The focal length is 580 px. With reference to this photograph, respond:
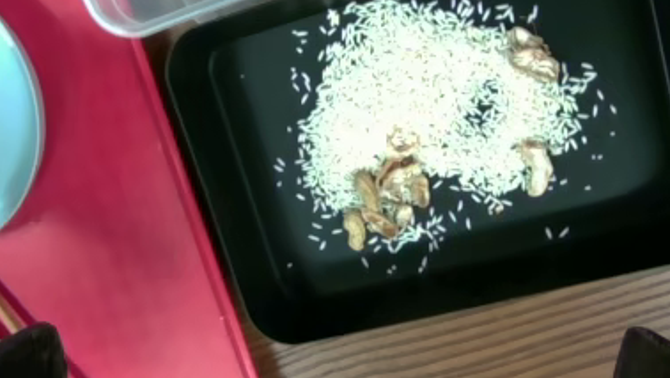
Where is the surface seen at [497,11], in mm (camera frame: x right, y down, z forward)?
(89, -97, 307)

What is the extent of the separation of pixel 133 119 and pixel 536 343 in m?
0.28

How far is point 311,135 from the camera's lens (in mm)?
340

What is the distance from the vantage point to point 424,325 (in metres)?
0.36

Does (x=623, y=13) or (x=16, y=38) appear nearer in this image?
(x=623, y=13)

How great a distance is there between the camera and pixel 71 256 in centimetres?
38.4

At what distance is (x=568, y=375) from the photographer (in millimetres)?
360

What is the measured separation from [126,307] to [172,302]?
3.3 cm

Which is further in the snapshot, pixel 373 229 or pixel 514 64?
pixel 373 229

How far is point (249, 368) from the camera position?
1.233 ft

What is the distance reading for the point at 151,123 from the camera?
1.153 ft

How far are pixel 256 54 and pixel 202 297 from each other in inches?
6.31

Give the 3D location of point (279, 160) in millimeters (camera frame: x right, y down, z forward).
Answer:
(-33, -18, 347)

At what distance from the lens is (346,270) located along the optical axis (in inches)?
14.22

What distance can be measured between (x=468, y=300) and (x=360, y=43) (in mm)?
159

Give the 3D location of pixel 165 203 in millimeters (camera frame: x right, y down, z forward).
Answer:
(-106, 8, 365)

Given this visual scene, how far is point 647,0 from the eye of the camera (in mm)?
296

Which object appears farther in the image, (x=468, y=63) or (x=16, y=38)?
(x=16, y=38)

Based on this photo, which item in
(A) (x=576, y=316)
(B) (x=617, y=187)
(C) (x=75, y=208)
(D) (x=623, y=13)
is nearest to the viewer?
(D) (x=623, y=13)

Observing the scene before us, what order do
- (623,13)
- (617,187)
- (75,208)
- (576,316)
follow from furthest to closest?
(75,208), (576,316), (617,187), (623,13)

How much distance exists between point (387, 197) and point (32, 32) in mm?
240

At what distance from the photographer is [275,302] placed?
362 mm

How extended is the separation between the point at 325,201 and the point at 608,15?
0.19 meters
